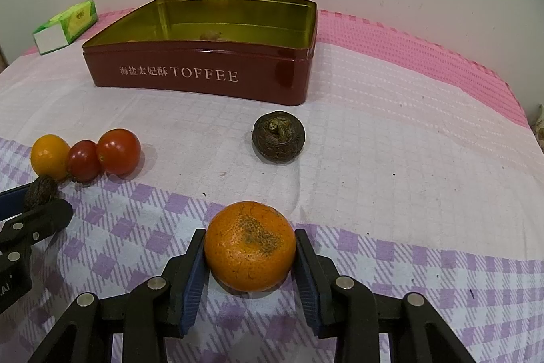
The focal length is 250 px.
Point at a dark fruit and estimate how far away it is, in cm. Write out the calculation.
Location: (279, 133)
Opposite edges: (253, 128), (303, 145)
Span in the image = √((303 − 253)² + (145 − 128)²) = 53 px
Physical span ≈ 3.3 cm
Depth = focal length × physical span / span in the image = 250 × 3.3 / 53 = 15.6 cm
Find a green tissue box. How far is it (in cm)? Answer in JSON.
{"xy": [66, 27], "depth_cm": 31.0}
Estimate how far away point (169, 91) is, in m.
0.208
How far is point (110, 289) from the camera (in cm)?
10.6
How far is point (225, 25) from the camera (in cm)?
30.6
